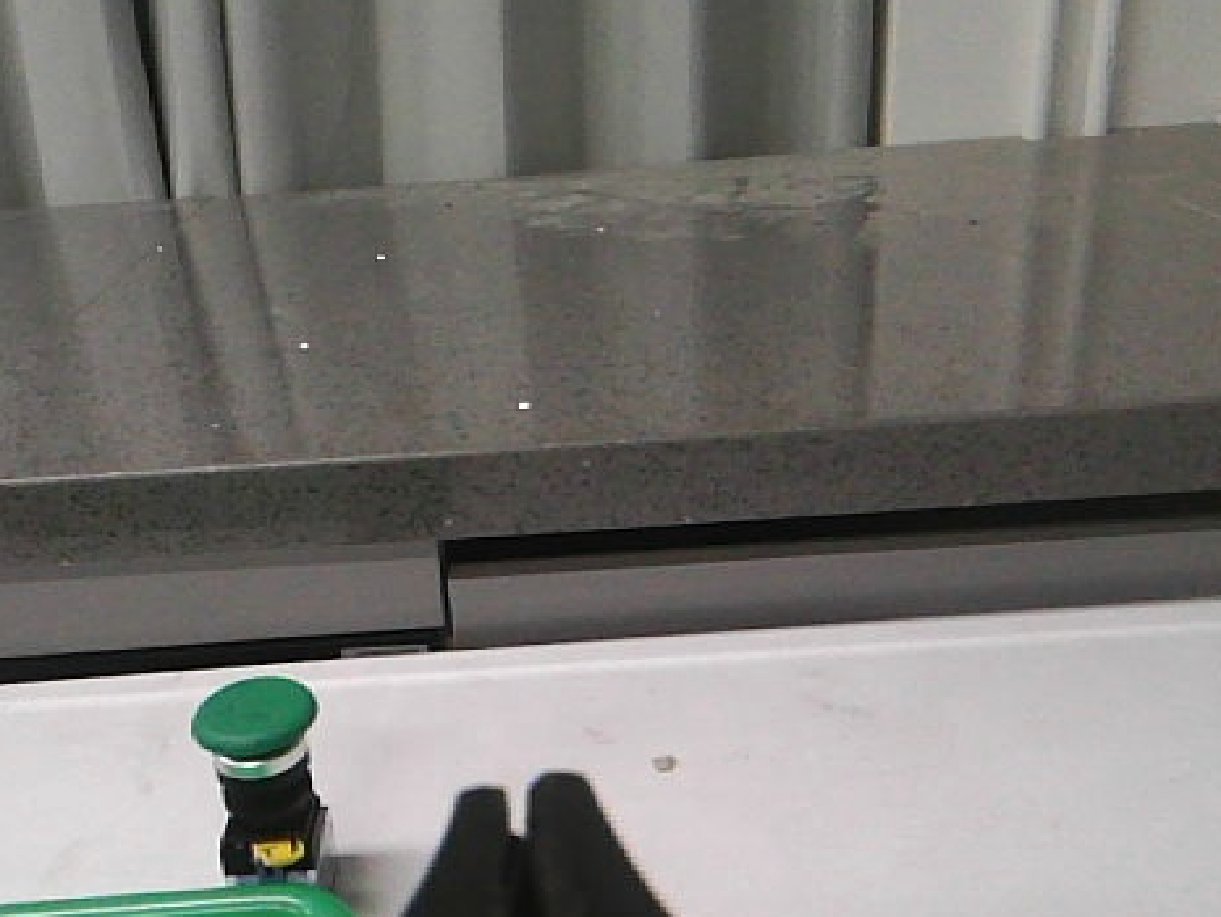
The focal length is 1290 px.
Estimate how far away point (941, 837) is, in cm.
44.5
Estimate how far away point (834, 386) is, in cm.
56.8
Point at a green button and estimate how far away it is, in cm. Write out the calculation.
Location: (252, 719)
Edges: (191, 726), (316, 712)
Span in pixels = √((316 - 191)² + (726 - 712)²) = 126 px
Physical span ≈ 3.8 cm
Distance from the camera = focal length · physical span / span in pixels = 1290 · 3.8 / 126 = 38.9 cm
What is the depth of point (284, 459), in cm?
53.1
